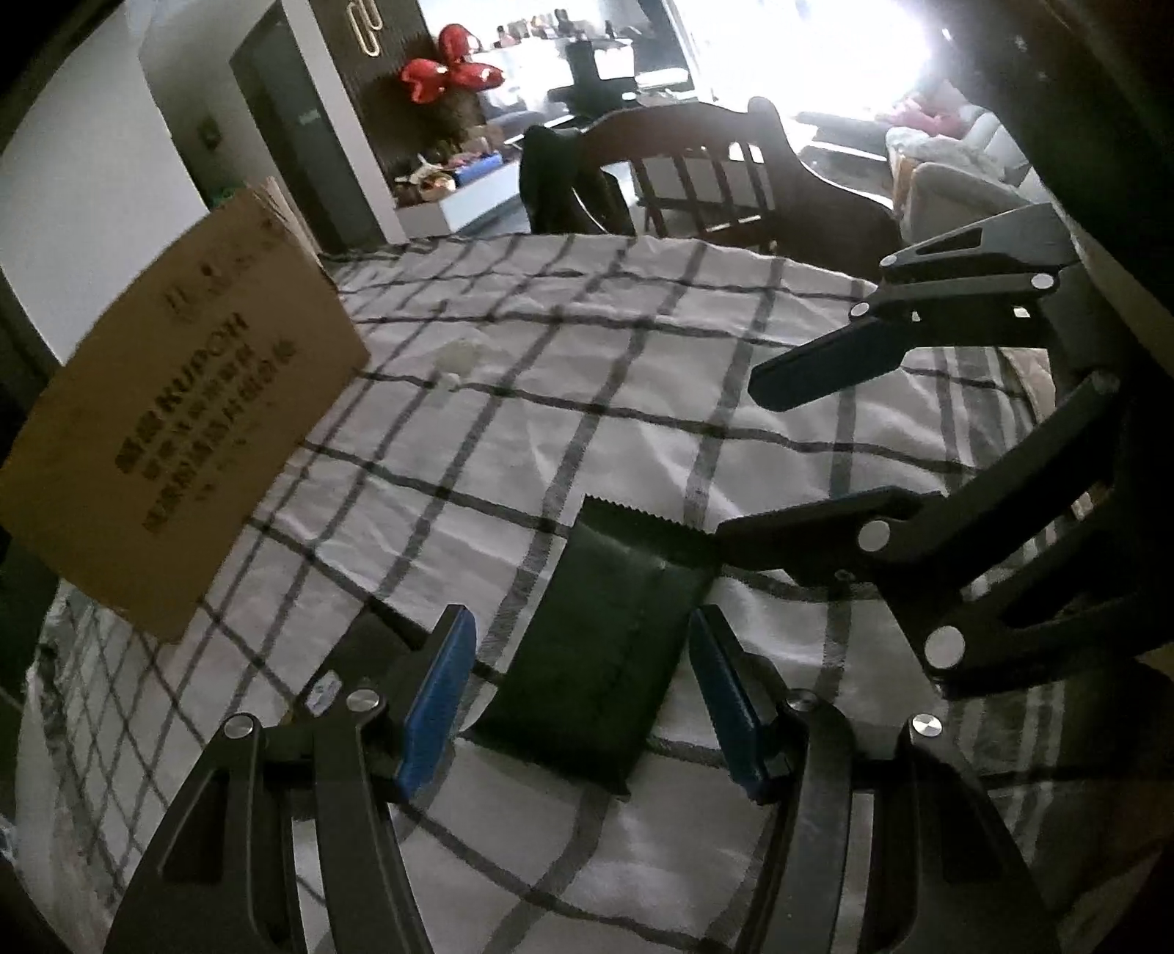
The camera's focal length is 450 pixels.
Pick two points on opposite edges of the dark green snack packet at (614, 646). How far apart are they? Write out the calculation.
Actual size ~ 4.5 cm
Edges: (534, 614), (673, 671)
Size in pixels = sqrt((673 - 534)**2 + (671 - 614)**2) = 150 px
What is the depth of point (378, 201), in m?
1.953
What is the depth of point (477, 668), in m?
0.142
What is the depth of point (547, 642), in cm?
13.0
